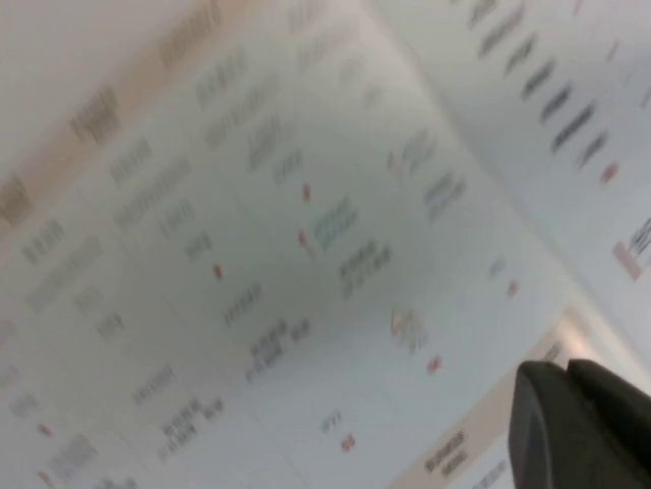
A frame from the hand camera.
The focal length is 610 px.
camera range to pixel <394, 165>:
20.0 centimeters
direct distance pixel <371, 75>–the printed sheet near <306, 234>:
5.7 centimeters
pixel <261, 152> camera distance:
19.5 centimeters
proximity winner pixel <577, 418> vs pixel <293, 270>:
pixel <577, 418>
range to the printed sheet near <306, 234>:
19.2 centimeters
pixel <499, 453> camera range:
18.7 centimeters
